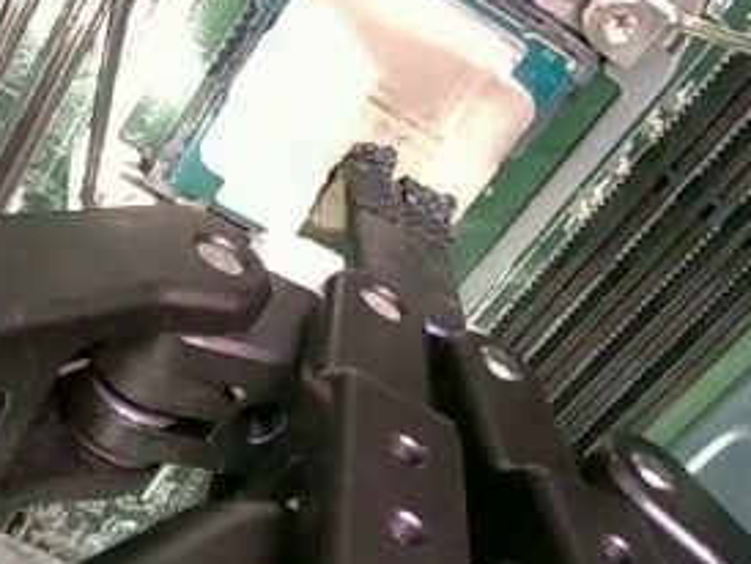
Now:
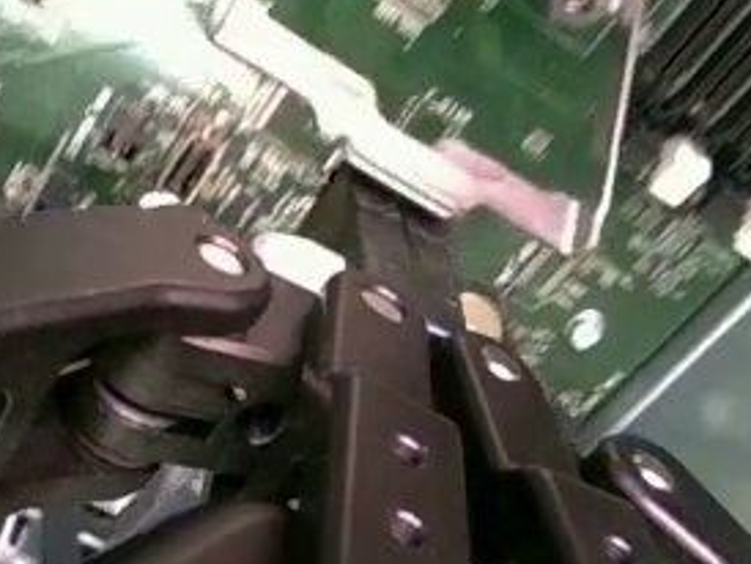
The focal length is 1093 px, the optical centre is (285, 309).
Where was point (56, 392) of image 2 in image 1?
on the gripper
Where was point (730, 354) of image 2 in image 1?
out of view
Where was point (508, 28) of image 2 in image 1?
hidden
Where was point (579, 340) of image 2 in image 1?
out of view
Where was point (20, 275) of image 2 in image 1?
on the gripper
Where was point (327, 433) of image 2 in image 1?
on the gripper
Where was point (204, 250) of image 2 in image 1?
on the gripper
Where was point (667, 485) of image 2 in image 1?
on the gripper
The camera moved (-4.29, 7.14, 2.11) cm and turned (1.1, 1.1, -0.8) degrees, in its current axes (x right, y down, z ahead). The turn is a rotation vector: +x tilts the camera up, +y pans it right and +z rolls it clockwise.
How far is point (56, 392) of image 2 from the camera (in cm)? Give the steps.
In image 1: it moves with the camera, so can't triangulate
Depth by eye ~ 11.1 cm
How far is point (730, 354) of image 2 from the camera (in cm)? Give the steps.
In image 1: out of view, so can't triangulate
Depth by eye ~ 21.2 cm
